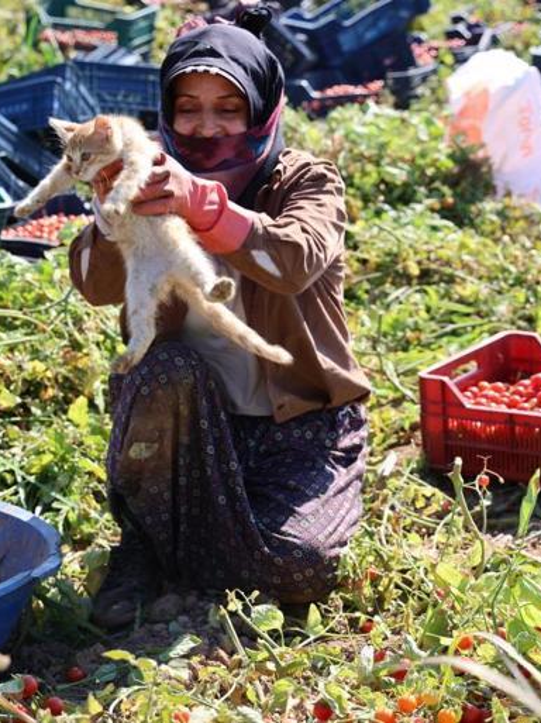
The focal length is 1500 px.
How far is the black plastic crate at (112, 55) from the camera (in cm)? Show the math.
Endpoints: (75, 56), (141, 62)
Real size ~ 33.4 cm
Apparent size = sqrt((141 - 75)**2 + (62 - 56)**2) = 66 px
Distance = focal length * real size / apparent size = 1500 * 33.4 / 66 = 759.1 cm
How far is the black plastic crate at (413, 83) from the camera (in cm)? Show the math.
Endpoints: (387, 73), (436, 73)
Real size ~ 25.5 cm
Apparent size = 436 - 387 = 49 px
Distance = focal length * real size / apparent size = 1500 * 25.5 / 49 = 780.6 cm
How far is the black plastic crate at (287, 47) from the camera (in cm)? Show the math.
Endpoints: (270, 21), (305, 73)
Real size ~ 32.6 cm
Apparent size = sqrt((305 - 270)**2 + (73 - 21)**2) = 63 px
Distance = focal length * real size / apparent size = 1500 * 32.6 / 63 = 776.2 cm
